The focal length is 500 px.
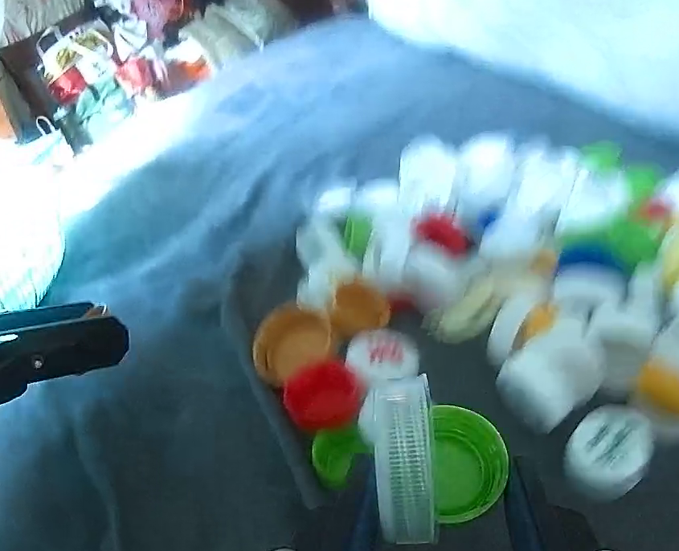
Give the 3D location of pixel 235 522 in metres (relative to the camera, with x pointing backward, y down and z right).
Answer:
(-0.171, 0.093, -0.044)

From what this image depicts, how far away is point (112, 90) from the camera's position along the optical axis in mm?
1490

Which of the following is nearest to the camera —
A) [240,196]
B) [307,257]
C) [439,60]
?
[307,257]

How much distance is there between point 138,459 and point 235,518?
0.065 meters

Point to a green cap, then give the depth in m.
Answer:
(465, 463), 0.107 m

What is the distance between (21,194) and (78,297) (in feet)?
0.299

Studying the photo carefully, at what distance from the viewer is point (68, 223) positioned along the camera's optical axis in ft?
1.717

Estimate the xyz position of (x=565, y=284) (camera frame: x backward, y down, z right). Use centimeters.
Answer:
(-18.5, 0.2, 9.1)

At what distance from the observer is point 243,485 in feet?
0.604

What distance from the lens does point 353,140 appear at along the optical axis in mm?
459

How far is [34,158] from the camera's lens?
0.317 metres

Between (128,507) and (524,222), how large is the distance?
234 millimetres

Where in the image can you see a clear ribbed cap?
(404, 467)

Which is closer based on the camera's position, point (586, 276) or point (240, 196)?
point (586, 276)

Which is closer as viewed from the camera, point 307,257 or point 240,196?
point 307,257

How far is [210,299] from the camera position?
28.9cm

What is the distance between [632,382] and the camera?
0.156 metres

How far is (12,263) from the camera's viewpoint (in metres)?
0.308

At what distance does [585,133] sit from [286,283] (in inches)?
11.18
